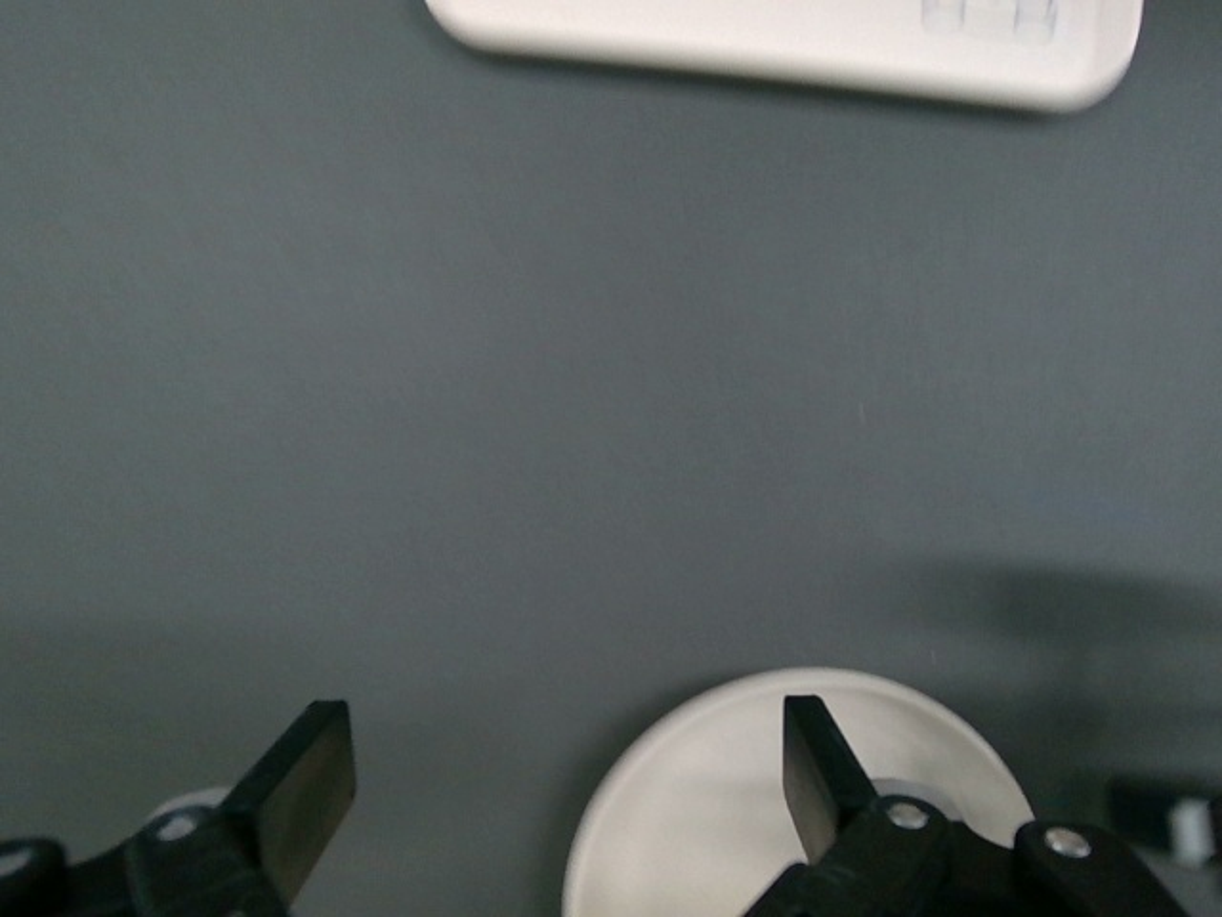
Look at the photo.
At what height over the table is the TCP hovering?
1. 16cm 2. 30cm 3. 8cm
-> 1. 16cm
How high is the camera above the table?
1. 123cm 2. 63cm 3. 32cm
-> 3. 32cm
